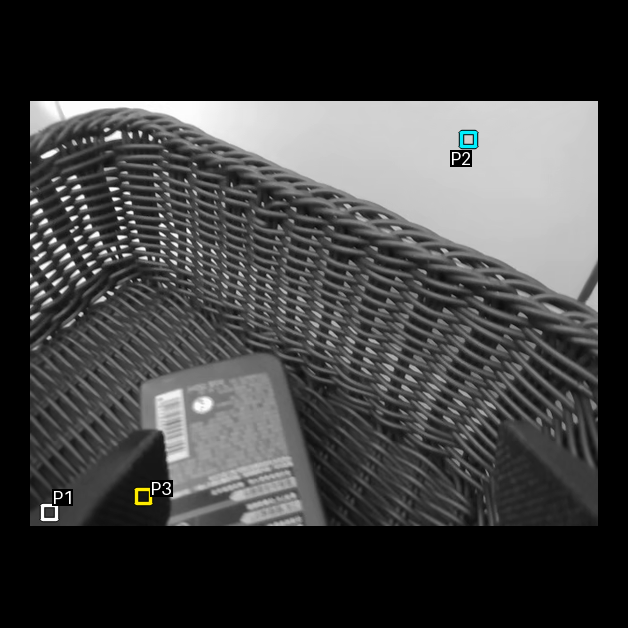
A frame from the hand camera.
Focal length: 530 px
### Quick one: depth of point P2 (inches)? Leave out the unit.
13.0

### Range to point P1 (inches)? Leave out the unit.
3.3

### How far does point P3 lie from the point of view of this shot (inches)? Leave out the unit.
4.1

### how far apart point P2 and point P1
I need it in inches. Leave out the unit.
12.3

